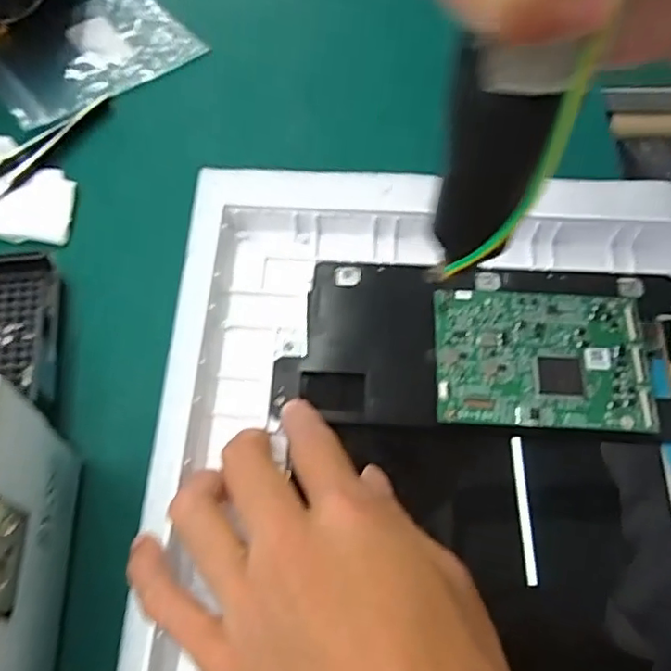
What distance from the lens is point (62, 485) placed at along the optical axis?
0.22 m

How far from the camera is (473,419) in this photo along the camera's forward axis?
25.0 cm

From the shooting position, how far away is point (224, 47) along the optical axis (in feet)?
1.38

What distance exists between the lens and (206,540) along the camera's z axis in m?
0.18

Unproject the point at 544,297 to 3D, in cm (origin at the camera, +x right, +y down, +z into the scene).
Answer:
(9.9, -1.5, 28.6)

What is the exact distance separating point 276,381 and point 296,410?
2.6cm

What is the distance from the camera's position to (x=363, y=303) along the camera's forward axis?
0.29 meters

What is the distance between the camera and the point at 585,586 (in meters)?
0.44

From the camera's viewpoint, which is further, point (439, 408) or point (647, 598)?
point (647, 598)

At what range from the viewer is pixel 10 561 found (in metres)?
0.18

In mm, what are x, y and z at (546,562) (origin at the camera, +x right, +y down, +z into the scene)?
(176, 192, 459)

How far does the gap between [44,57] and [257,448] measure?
0.34 meters

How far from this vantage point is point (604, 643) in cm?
42.3

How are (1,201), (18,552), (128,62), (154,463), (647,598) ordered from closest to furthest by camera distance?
(18,552) → (154,463) → (1,201) → (647,598) → (128,62)

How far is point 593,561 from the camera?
1.475 ft

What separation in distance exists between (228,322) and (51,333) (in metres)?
0.09

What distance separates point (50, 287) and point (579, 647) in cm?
45.5

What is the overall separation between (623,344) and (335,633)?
0.652 feet

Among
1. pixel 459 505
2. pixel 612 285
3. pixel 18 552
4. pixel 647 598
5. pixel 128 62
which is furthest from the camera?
pixel 459 505

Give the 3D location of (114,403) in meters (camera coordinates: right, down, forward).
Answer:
(-0.113, 0.037, 0.285)

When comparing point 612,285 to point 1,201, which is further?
point 1,201

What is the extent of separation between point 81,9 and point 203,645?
17.18 inches

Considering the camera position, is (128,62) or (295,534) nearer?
(295,534)
